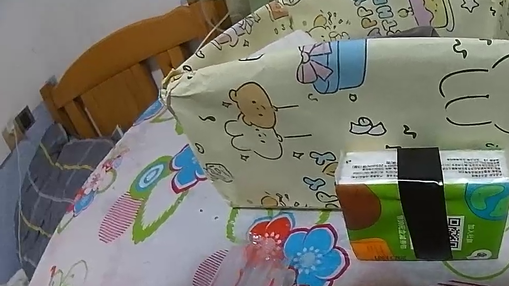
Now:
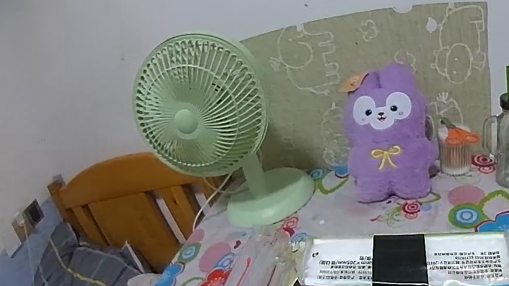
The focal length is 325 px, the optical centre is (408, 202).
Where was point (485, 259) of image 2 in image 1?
moved
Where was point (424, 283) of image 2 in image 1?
moved
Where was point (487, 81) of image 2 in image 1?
out of view
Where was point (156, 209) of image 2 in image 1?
[151, 81]
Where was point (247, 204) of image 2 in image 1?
hidden
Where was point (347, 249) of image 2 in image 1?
moved
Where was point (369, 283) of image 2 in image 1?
moved
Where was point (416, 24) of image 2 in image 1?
out of view
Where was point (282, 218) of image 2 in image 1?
hidden
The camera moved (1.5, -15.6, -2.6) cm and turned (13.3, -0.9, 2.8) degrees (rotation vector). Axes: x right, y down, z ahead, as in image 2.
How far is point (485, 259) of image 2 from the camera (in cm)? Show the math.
Same point in image 1: it moved, so can't triangulate
Depth by eye ≈ 9.9 cm
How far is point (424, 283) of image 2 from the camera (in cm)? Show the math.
Same point in image 1: it moved, so can't triangulate
Depth by eye ≈ 9.7 cm
